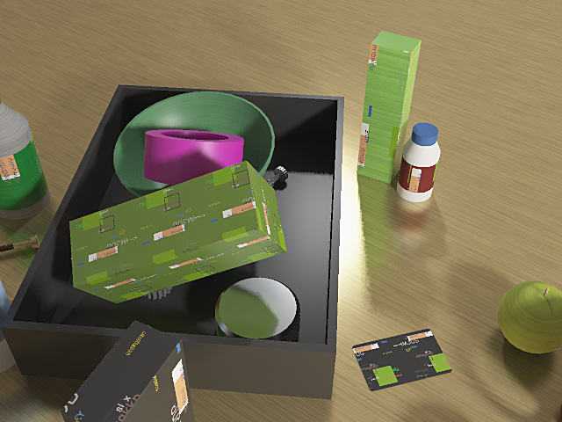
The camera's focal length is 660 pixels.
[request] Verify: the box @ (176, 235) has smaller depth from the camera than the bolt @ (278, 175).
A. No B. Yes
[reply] B
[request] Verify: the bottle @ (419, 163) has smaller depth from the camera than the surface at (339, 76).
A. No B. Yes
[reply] B
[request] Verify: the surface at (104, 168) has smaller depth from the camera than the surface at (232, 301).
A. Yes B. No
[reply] B
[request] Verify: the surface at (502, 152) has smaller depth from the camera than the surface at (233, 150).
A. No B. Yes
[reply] A
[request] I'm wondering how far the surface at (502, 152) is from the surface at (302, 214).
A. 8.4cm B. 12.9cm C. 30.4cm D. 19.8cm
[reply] C
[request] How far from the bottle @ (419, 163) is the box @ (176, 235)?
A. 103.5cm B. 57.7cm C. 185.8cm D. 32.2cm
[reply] D
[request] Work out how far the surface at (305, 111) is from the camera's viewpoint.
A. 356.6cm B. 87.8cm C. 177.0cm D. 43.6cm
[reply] B
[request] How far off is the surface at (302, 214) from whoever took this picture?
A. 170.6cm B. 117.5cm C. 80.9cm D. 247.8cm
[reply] C
